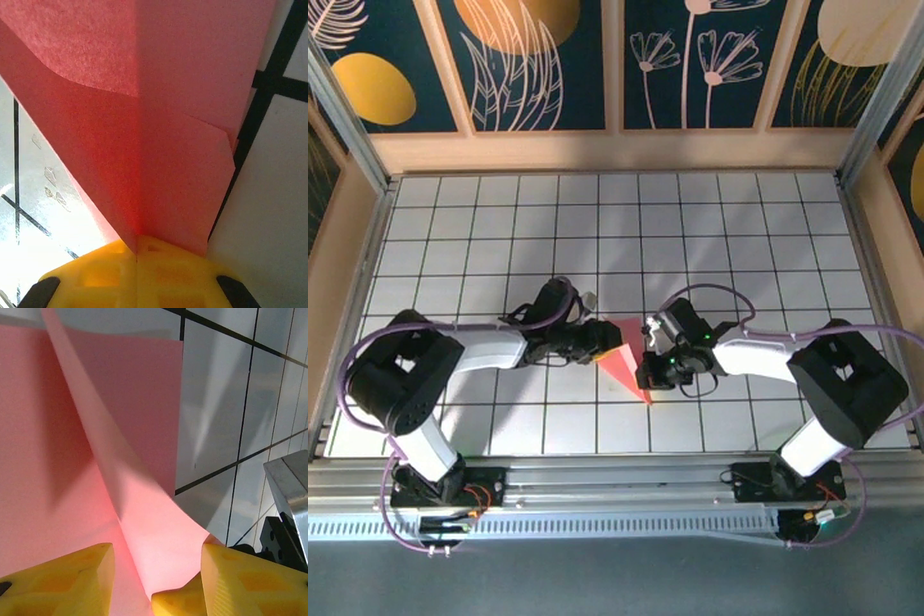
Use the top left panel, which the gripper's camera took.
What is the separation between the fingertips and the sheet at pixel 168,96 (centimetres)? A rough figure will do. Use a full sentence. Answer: Right now, the sheet at pixel 168,96 is 6 centimetres from the gripper tips.
